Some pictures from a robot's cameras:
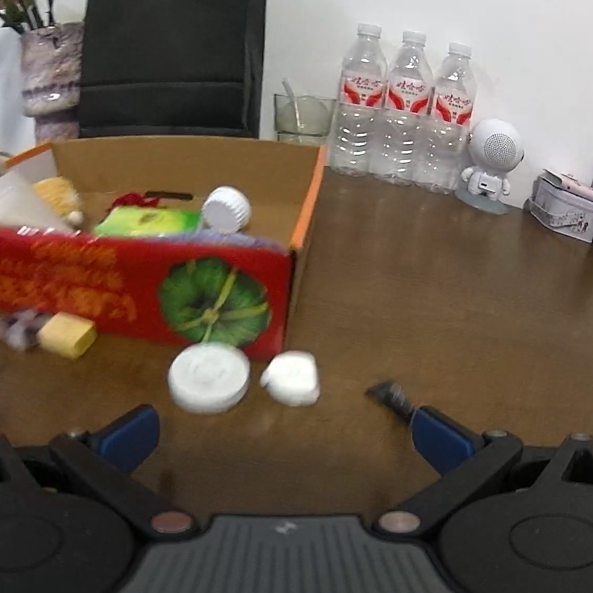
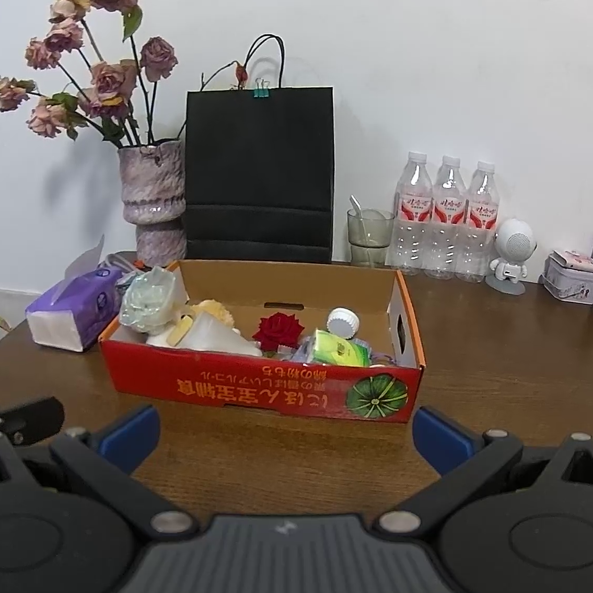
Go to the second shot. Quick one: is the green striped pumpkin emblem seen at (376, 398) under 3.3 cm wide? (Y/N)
N
